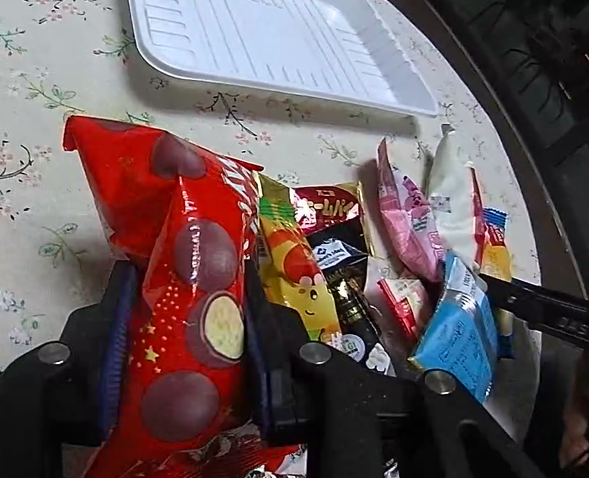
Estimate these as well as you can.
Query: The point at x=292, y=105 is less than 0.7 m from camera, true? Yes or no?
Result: yes
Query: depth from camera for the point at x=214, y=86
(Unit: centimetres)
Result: 27.0 cm
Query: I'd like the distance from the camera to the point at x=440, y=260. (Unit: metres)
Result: 0.274 m
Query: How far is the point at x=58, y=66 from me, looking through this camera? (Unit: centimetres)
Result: 20.3 cm
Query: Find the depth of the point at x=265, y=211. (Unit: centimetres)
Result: 18.9 cm
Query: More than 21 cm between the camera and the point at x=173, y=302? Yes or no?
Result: no
